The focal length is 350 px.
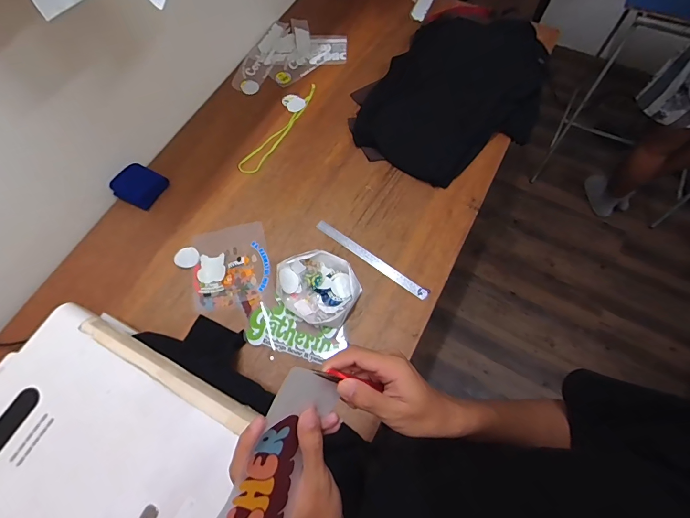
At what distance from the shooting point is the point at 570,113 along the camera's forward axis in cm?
185.1

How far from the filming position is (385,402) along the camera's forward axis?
12.22 inches

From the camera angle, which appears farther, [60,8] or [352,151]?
[352,151]

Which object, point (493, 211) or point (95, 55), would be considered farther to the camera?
point (493, 211)

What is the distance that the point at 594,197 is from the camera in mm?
1842

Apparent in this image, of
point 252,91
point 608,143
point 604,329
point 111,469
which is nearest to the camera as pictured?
point 111,469

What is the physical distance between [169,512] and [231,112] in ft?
3.379

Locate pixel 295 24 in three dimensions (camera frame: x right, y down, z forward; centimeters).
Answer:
(-17.5, -83.6, 126.3)

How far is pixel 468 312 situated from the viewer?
1628mm

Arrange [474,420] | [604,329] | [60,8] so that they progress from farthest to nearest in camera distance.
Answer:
[604,329], [60,8], [474,420]

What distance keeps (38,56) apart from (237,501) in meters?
1.016

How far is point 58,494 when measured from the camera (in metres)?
0.575

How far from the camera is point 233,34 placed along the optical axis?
114.4 cm

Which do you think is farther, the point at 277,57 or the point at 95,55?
the point at 277,57

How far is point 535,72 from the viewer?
100.9cm

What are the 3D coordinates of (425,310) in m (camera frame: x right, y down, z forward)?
(0.191, 0.123, 0.837)

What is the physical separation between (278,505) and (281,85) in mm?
1167

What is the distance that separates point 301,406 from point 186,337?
0.612m

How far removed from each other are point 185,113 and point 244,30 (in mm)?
351

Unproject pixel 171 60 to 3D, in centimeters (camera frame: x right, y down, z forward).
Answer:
(-49.9, -57.0, 101.9)

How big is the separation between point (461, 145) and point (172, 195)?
0.825 meters

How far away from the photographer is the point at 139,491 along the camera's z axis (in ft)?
1.890

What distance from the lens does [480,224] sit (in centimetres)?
175.3
